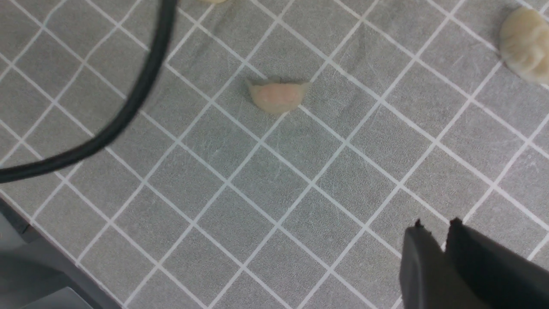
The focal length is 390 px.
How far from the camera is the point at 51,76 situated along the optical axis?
304mm

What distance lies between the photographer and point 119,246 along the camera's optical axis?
0.288 m

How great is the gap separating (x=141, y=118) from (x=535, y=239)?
0.965 ft

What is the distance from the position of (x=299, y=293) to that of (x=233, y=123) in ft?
0.432

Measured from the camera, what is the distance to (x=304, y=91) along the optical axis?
0.279 m

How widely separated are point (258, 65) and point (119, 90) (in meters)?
0.107

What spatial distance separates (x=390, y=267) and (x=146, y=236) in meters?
0.178

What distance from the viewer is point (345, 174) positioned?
281mm

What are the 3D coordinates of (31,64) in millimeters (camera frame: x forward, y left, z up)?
(305, 197, 76)

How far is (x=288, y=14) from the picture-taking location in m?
0.291

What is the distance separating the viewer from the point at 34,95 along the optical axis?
303 millimetres

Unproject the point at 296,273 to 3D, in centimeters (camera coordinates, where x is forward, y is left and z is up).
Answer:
(27.8, -1.0, -8.0)

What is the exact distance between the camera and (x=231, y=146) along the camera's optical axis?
0.945 ft

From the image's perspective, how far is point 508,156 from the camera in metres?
0.274

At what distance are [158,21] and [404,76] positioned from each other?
0.620 ft

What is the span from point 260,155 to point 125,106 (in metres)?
0.110

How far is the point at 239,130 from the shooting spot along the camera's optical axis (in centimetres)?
28.8

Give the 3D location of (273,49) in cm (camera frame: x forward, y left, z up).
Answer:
(29.1, 0.7, 8.4)
